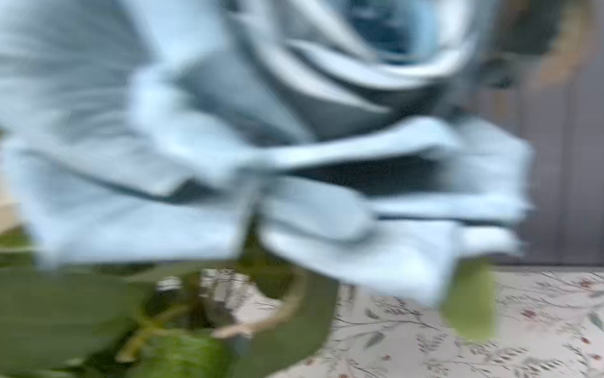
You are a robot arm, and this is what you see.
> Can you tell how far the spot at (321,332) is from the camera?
It's 13.2 centimeters away.
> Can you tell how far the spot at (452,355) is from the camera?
It's 41.8 centimeters away.
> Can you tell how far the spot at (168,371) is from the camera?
It's 11.4 centimeters away.
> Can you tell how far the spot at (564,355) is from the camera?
It's 37.7 centimeters away.
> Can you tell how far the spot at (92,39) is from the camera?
It's 7.9 centimeters away.
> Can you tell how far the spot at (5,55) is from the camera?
It's 7.6 centimeters away.
